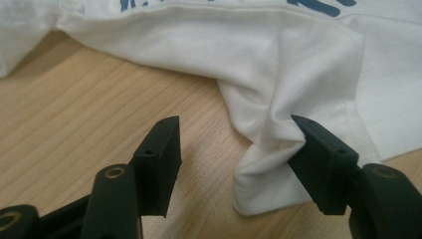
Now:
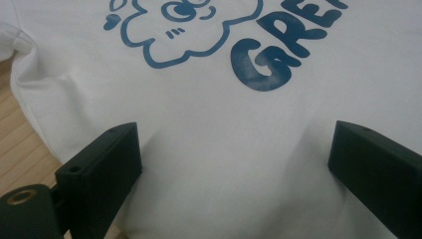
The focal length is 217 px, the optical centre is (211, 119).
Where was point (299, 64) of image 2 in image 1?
moved
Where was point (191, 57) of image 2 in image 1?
moved
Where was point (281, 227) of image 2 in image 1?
out of view
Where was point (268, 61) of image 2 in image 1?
moved
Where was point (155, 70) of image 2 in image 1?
moved
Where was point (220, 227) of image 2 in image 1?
out of view
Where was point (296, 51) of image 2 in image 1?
moved
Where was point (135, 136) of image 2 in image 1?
on the gripper
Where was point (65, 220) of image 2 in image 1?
on the gripper
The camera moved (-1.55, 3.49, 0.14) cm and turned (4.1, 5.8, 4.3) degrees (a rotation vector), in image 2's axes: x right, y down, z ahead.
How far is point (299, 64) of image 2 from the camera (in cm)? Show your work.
Match in image 1: it moved, so can't triangulate
Estimated depth ≈ 12.9 cm
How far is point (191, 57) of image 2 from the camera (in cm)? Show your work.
Match in image 1: it moved, so can't triangulate
Estimated depth ≈ 13.3 cm
